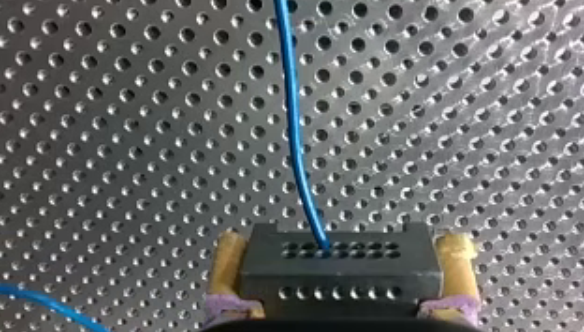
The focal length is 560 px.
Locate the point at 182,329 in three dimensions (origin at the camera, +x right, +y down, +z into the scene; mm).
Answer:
(-86, 128, 451)

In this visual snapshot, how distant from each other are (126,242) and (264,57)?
0.17 m

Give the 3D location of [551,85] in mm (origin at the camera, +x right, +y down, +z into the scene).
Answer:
(155, -48, 329)

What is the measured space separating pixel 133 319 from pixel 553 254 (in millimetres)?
318

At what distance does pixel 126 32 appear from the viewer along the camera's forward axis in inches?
13.35

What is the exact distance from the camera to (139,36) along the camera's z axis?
339 mm

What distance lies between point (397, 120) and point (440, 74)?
0.04 m

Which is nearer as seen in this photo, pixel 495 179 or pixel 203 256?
pixel 495 179

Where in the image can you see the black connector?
(334, 272)

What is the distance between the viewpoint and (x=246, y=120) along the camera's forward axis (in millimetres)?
360

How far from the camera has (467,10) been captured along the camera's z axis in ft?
1.04

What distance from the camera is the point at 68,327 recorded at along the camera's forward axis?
1.507 ft

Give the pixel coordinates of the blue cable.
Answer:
(289,90)

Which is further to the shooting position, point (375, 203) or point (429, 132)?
point (375, 203)

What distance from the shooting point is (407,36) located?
324mm

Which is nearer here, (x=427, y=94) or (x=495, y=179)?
(x=427, y=94)

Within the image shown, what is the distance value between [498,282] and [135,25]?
300 mm

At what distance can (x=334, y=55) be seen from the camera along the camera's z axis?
333 mm

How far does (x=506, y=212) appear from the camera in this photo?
37.6cm
